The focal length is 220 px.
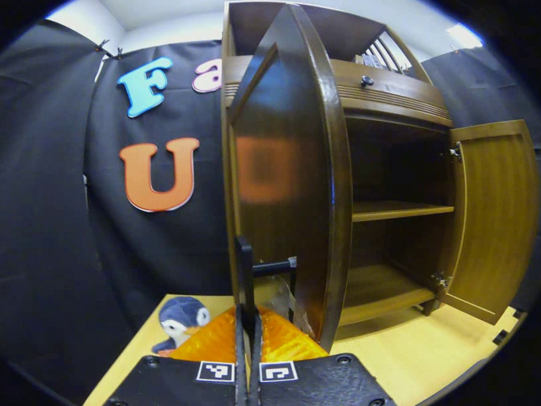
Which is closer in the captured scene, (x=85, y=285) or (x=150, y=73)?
(x=85, y=285)

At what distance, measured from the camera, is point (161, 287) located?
0.677m

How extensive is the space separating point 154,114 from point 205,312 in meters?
0.774

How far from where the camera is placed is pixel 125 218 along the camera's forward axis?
63.0 centimetres

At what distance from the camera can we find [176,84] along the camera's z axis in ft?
2.194

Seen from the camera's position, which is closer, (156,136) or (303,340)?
(303,340)

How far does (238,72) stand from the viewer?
1.017ft

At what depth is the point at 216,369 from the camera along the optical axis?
0.055m

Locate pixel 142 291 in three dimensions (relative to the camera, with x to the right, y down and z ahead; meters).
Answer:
(-0.511, 0.400, 0.666)

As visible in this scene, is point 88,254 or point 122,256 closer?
point 88,254

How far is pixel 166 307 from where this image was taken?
28.2 centimetres

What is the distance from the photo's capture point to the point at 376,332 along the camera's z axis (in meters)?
0.387

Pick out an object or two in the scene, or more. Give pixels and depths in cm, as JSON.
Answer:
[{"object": "thin dark handle", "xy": [246, 270], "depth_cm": 10.5}, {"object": "small stuffed penguin", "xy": [181, 321], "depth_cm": 27.3}]

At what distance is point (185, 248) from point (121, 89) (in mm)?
817

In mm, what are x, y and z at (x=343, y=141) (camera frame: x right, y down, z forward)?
(36, -34, 96)

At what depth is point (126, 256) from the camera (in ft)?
2.124

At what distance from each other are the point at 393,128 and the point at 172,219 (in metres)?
0.724

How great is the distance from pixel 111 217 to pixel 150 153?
11.91 inches
